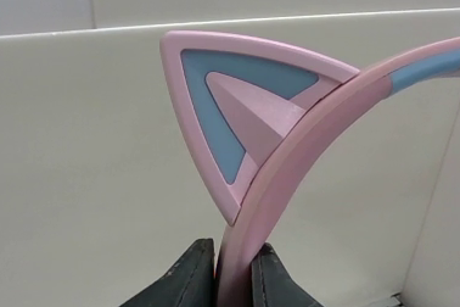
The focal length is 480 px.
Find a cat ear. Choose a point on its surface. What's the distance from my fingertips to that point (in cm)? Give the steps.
Where the fingertips would meet: pixel (241, 251), depth: about 14.9 cm
Cat ear: pixel (241, 89), depth: about 12.5 cm
Forward = object depth - fingertip depth = 12.5 - 14.9 = -2.4 cm
Right of the fingertips: about 0.1 cm
Down from the fingertips: about -4.5 cm
Straight-line distance = sqrt(forward^2 + right^2 + down^2) = sqrt((-2.4)^2 + 0.1^2 + (-4.5)^2) = 5.1 cm
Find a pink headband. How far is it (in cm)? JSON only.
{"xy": [282, 132], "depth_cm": 12.7}
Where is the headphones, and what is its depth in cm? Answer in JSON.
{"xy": [261, 106], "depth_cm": 12.6}
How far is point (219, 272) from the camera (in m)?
0.130
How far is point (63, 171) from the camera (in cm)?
51.6
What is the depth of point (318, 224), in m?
0.754
